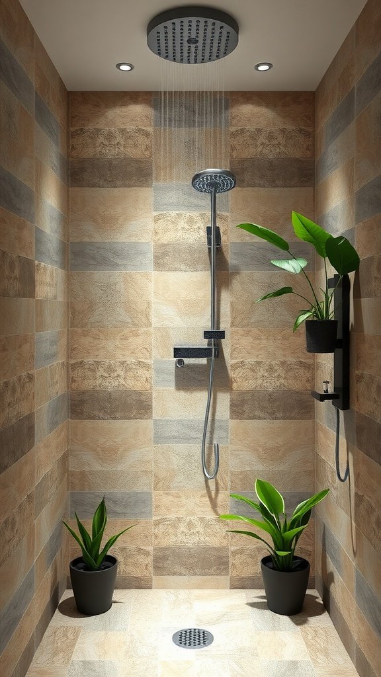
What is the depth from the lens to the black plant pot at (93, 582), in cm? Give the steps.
Edges: (81, 557), (81, 614)
Actual size across the view ≈ 24.9 cm
Size in the image = 614 − 557 = 57 px
Focal length ≈ 580 px
Distance from the camera = focal length × actual size ÷ size in the image = 580 × 24.9 ÷ 57 = 253.4 cm
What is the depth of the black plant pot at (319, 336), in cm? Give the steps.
Edges: (321, 320), (321, 354)
Actual size across the view ≈ 13.0 cm
Size in the image = 354 − 320 = 34 px
Distance from the camera = focal length × actual size ÷ size in the image = 580 × 13.0 ÷ 34 = 221.8 cm
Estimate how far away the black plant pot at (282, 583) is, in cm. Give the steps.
Edges: (294, 556), (294, 615)
Actual size across the view ≈ 26.0 cm
Size in the image = 615 − 556 = 59 px
Distance from the camera = focal length × actual size ÷ size in the image = 580 × 26.0 ÷ 59 = 255.6 cm
